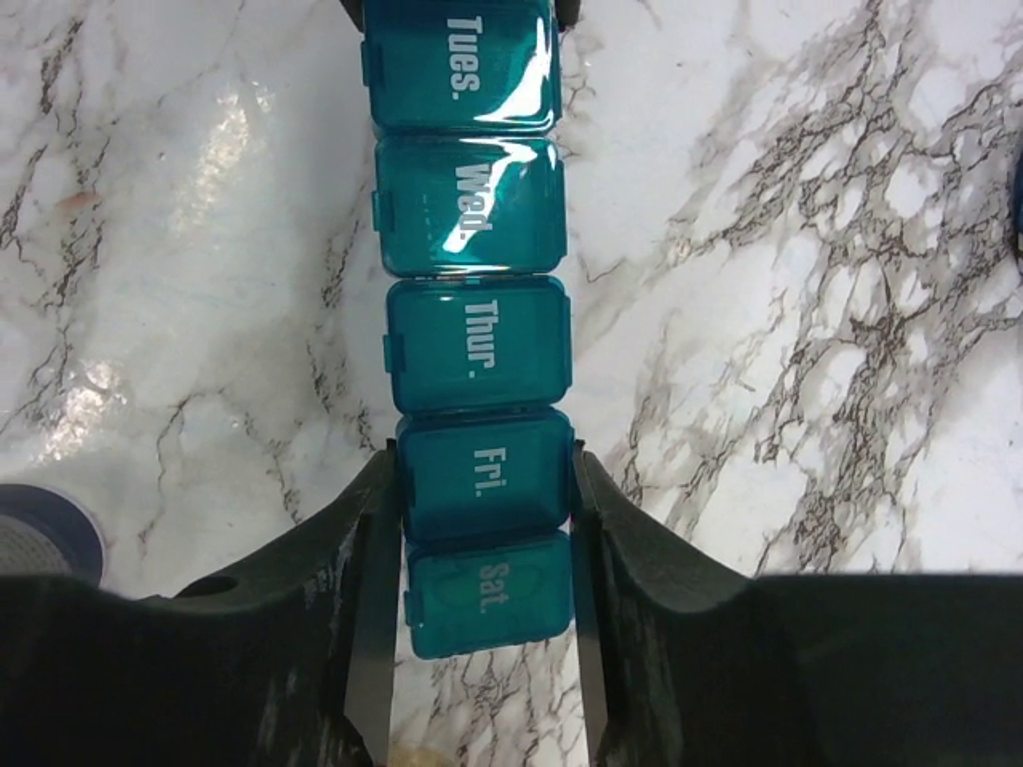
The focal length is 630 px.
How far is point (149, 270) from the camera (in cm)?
19.9
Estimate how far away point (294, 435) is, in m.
0.214
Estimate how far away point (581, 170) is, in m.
0.234
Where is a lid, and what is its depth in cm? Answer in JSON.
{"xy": [464, 206], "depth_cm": 12.9}
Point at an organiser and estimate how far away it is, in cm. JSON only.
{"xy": [473, 600], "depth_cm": 14.3}
